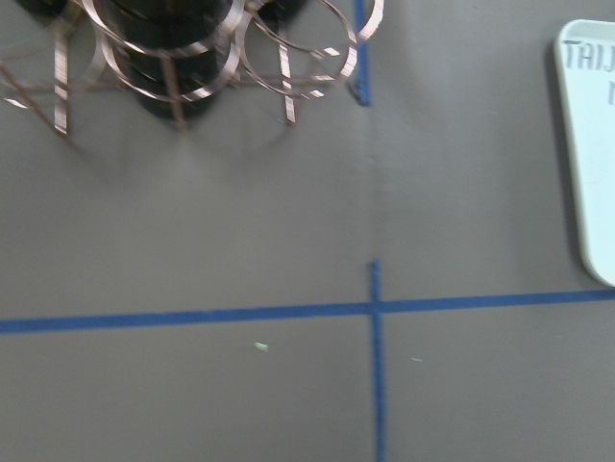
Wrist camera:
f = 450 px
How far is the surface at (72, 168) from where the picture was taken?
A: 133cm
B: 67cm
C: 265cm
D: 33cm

D: 33cm

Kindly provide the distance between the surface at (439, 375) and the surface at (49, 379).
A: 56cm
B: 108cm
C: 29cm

C: 29cm

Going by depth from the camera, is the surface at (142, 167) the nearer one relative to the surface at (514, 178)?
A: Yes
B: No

A: Yes

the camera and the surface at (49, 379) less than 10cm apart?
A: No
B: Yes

A: No

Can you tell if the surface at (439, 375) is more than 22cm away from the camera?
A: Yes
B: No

A: Yes

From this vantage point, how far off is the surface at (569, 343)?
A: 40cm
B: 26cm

A: 40cm

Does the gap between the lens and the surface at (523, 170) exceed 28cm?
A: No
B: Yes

B: Yes

